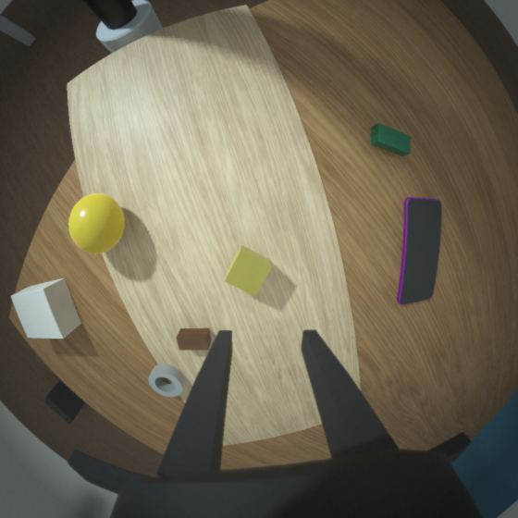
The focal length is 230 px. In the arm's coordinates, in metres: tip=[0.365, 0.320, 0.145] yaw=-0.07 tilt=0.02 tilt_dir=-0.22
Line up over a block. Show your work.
Block: pixel (248, 270)
Where the gripper would land: (257, 273)
Offset right in the image: about -0.009 m
Offset up in the image: about 0.003 m
Image right, in the arm's axes = (cos(yaw), sin(yaw)) = (cos(-0.07), sin(-0.07)) = (0.998, -0.070)
Image up, in the arm's axes = (-sin(yaw), cos(yaw)) = (0.070, 0.998)
Move = offset right * image right + offset up * image up = -0.009 * (0.998, -0.070) + 0.003 * (0.070, 0.998) = (-0.009, 0.004) m
New position = tip + move = (0.365, 0.320) + (-0.009, 0.004) = (0.356, 0.324) m
Length of the move = sqrt((-0.009)^2 + 0.004^2) = 0.010 m
Already lined up (within 0.02 m)? 0.010 < 0.02, so yes
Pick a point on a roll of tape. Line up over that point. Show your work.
Roll of tape: pixel (164, 386)
Where the gripper would land: (257, 273)
Offset right in the image: about -0.138 m
Offset up in the image: about -0.190 m
Image right, in the arm's axes = (cos(yaw), sin(yaw)) = (cos(-0.07), sin(-0.07)) = (0.998, -0.070)
Image up, in the arm's axes = (-sin(yaw), cos(yaw)) = (0.070, 0.998)
Move = offset right * image right + offset up * image up = -0.138 * (0.998, -0.070) + (-0.190) * (0.070, 0.998) = (-0.151, -0.180) m
New position = tip + move = (0.365, 0.320) + (-0.151, -0.180) = (0.214, 0.140) m
Length of the move = sqrt((-0.151)^2 + (-0.180)^2) = 0.235 m
Already lined up (within 0.02 m)? 0.235 >= 0.02, so no
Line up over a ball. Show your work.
Ball: pixel (96, 223)
Where the gripper would land: (257, 273)
Offset right in the image: about -0.157 m
Offset up in the image: about 0.056 m
Image right, in the arm's axes = (cos(yaw), sin(yaw)) = (cos(-0.07), sin(-0.07)) = (0.998, -0.070)
Image up, in the arm's axes = (-sin(yaw), cos(yaw)) = (0.070, 0.998)
Move = offset right * image right + offset up * image up = -0.157 * (0.998, -0.070) + 0.056 * (0.070, 0.998) = (-0.153, 0.067) m
New position = tip + move = (0.365, 0.320) + (-0.153, 0.067) = (0.212, 0.387) m
Length of the move = sqrt((-0.153)^2 + 0.067^2) = 0.167 m
Already lined up (within 0.02 m)? 0.167 >= 0.02, so no
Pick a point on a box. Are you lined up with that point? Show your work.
Box: pixel (46, 310)
Where the gripper would land: (257, 273)
Offset right in the image: about -0.289 m
Offset up in the image: about -0.055 m
Image right, in the arm's axes = (cos(yaw), sin(yaw)) = (cos(-0.07), sin(-0.07)) = (0.998, -0.070)
Image up, in the arm's axes = (-sin(yaw), cos(yaw)) = (0.070, 0.998)
Move = offset right * image right + offset up * image up = -0.289 * (0.998, -0.070) + (-0.055) * (0.070, 0.998) = (-0.292, -0.035) m
New position = tip + move = (0.365, 0.320) + (-0.292, -0.035) = (0.073, 0.285) m
Length of the move = sqrt((-0.292)^2 + (-0.035)^2) = 0.294 m
Lined up (within 0.02 m)? 0.294 >= 0.02, so no
